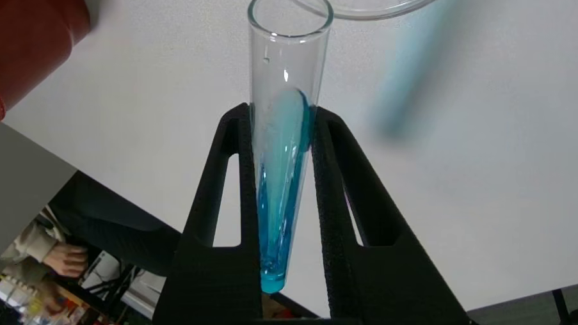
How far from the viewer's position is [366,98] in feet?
0.774

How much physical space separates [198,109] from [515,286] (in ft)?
0.849

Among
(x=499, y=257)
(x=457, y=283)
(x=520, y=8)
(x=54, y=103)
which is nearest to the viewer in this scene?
(x=520, y=8)

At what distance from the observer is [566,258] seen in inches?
10.48

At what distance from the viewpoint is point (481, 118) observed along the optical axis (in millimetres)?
215

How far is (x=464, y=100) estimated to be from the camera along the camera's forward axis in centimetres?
21.1

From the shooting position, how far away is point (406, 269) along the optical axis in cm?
7.9

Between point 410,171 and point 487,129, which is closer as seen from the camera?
point 487,129

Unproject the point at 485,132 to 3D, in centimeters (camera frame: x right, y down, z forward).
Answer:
(10.0, -1.6, 22.0)

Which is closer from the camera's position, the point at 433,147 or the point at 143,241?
the point at 433,147

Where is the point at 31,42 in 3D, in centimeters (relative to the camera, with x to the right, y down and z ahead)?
(-15.8, -7.3, 23.3)

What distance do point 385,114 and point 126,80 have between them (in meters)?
0.206

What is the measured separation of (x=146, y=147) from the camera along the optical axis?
39.4cm

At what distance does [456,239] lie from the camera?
29.8cm

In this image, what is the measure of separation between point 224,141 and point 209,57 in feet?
0.529

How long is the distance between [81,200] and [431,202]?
3.882 feet

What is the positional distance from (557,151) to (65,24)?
0.958 feet

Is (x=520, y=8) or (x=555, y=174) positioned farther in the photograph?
(x=555, y=174)

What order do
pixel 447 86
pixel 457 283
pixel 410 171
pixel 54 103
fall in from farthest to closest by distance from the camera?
pixel 54 103, pixel 457 283, pixel 410 171, pixel 447 86

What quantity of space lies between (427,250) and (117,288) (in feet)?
6.834

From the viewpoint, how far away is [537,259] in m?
0.278

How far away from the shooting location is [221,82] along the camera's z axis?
0.276 meters

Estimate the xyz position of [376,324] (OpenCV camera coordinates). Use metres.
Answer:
(0.014, 0.026, 0.069)
